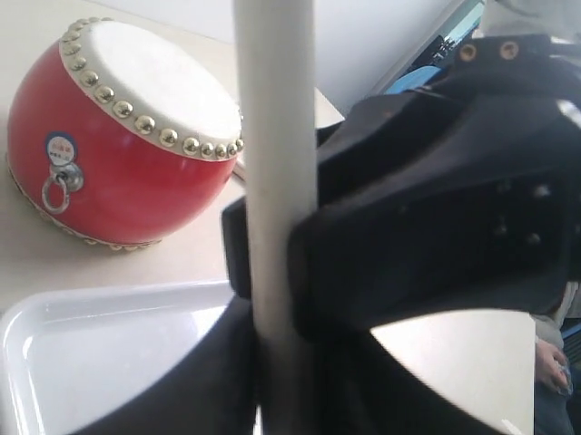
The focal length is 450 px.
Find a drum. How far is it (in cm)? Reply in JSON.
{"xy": [128, 173], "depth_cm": 24.6}
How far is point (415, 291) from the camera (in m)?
0.091
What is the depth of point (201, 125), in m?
0.266
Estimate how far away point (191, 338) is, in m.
0.288
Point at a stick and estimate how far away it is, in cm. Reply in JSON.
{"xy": [277, 136], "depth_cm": 7.3}
